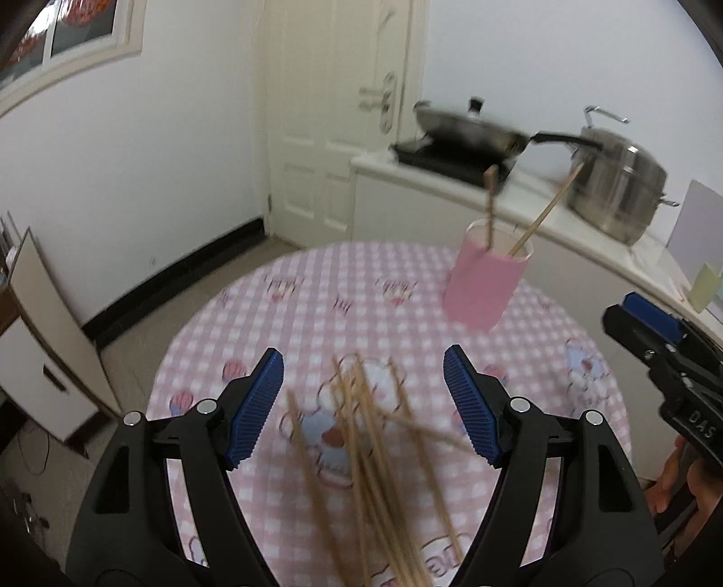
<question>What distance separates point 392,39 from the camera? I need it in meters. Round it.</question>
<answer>Somewhere near 0.75 m.</answer>
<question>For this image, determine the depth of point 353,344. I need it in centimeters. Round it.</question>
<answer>I'd say 29 cm.</answer>
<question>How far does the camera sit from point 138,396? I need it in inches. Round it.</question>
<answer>Depth: 31 in.</answer>
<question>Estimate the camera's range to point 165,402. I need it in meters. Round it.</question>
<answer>I'd say 0.20 m.</answer>
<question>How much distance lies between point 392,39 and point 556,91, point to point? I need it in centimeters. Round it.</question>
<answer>Straight line: 61 cm.</answer>
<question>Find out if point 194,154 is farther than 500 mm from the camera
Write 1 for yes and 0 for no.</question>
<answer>1</answer>
